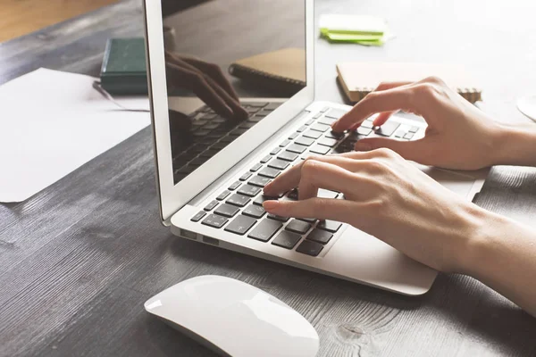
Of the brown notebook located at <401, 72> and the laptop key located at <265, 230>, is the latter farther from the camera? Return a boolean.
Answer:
False
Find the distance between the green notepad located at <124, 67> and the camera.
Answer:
Approximately 98.1 centimeters.
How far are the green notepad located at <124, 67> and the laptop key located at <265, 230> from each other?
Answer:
About 35.2 centimeters apart.
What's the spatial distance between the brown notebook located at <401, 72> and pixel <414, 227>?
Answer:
That's roughly 35.4 centimeters.
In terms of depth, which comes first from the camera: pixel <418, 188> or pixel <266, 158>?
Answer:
Pixel <418, 188> is closer.
